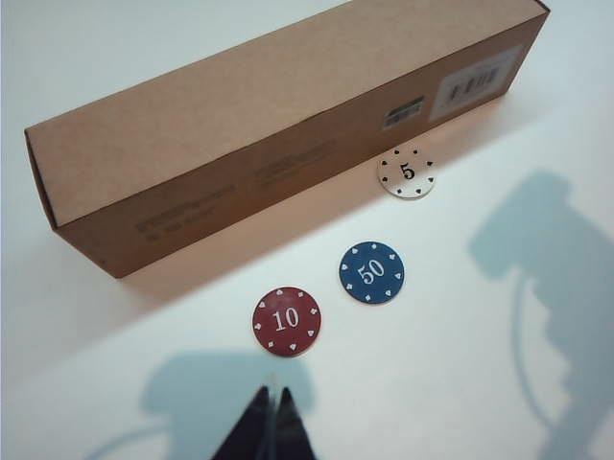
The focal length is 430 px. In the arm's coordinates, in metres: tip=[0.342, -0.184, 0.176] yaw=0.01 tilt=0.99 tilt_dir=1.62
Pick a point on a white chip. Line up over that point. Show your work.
White chip: pixel (408, 172)
Spot straight below the gripper: (309, 438)
Gap right in the picture: about 0.061 m
Gap up in the picture: about 0.158 m
Picture right, in the arm's axes = (cos(yaw), sin(yaw)) = (cos(0.01), sin(0.01)) = (1.000, 0.010)
Picture up, in the arm's axes = (-sin(yaw), cos(yaw)) = (-0.010, 1.000)
Move = gap right * picture right + gap up * picture up = 0.061 * (1.000, 0.010) + 0.158 * (-0.010, 1.000) = (0.059, 0.159) m
Goal = tip + move = (0.342, -0.184) + (0.059, 0.159) = (0.401, -0.025) m
Length of the move = sqrt(0.059^2 + 0.159^2) = 0.170 m
Lined up already (within 0.02 m)? 0.170 >= 0.02, so no
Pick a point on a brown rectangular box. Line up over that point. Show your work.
Brown rectangular box: pixel (260, 115)
Spot straight below the gripper: (309, 438)
Gap right in the picture: about -0.026 m
Gap up in the picture: about 0.146 m
Picture right, in the arm's axes = (cos(yaw), sin(yaw)) = (cos(0.01), sin(0.01)) = (1.000, 0.010)
Picture up, in the arm's axes = (-sin(yaw), cos(yaw)) = (-0.010, 1.000)
Move = gap right * picture right + gap up * picture up = -0.026 * (1.000, 0.010) + 0.146 * (-0.010, 1.000) = (-0.027, 0.146) m
Goal = tip + move = (0.342, -0.184) + (-0.027, 0.146) = (0.315, -0.038) m
Length of the move = sqrt((-0.027)^2 + 0.146^2) = 0.148 m
Lined up already (within 0.02 m)? 0.148 >= 0.02, so no
